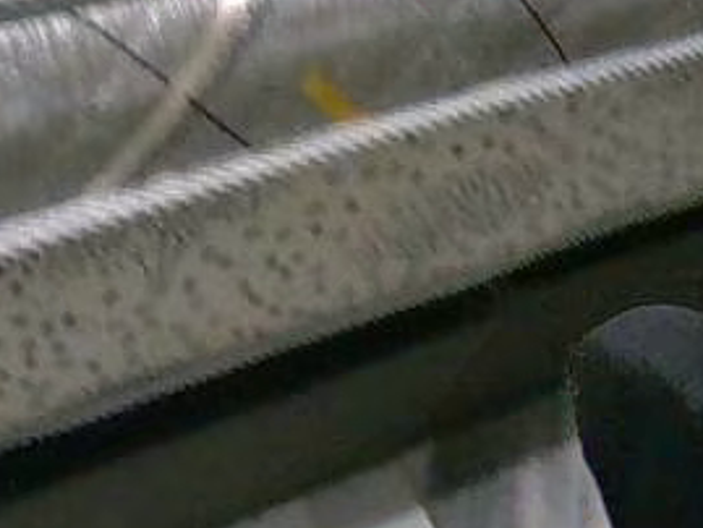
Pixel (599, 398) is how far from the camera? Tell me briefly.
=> Along the camera's viewing axis, pixel (599, 398) is 0.10 meters out.
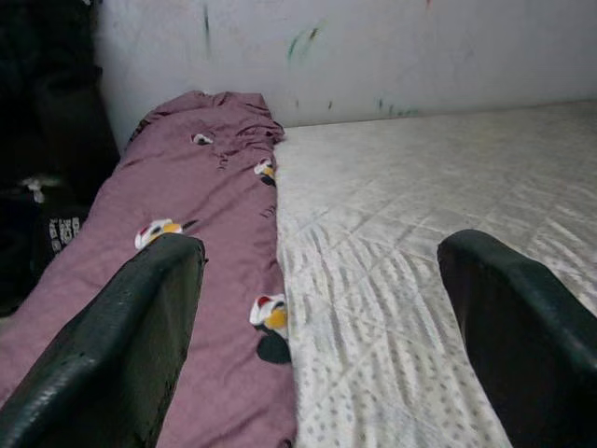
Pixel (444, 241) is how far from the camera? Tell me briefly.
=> Along the camera's viewing axis, pixel (444, 241) is 0.10 meters out.
